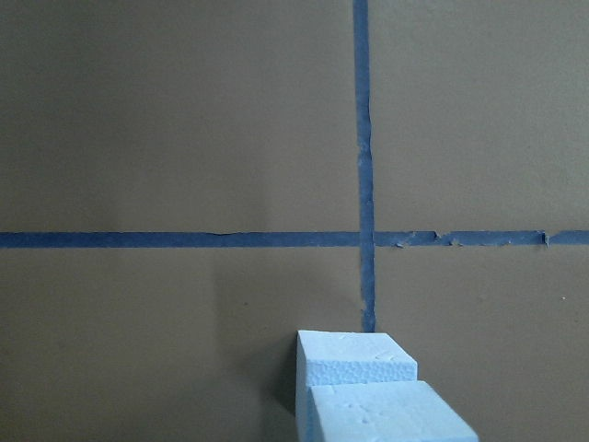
Operator: What depth does the camera see pixel (80, 329) at? Reply in plain English.
Robot: In camera coordinates, pixel (80, 329) has a depth of 26.7 centimetres.
Operator: Depth estimate for pixel (131, 250), please. Reply in plain English.
Robot: The camera sees pixel (131, 250) at a depth of 26.9 centimetres.
Operator: how far is it pixel (276, 92) to pixel (124, 179)
Reply in plain English.
Robot: In the real scene, pixel (276, 92) and pixel (124, 179) are separated by 11.1 centimetres, point to point.
Operator: distance from pixel (131, 250) to pixel (345, 131)? Reply in plain English.
Robot: A string stretched from pixel (131, 250) to pixel (345, 131) would measure 15.7 centimetres.
Operator: what's the real distance pixel (319, 183) to pixel (375, 83)
Reply in plain English.
Robot: A straight line from pixel (319, 183) to pixel (375, 83) would be 7.6 centimetres long.
Operator: Taking 20 centimetres as the threshold, is pixel (375, 83) beyond it from the camera?
Robot: yes
